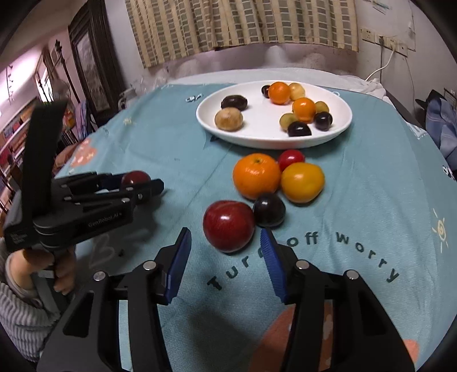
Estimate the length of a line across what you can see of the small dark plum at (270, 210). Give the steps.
Actual size: about 2.7 cm
Edges: (252, 210), (285, 210)
Size in the image = 285 - 252 = 33 px
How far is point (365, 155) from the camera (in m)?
0.17
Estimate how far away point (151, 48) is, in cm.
90.2
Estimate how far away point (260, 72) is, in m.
0.50
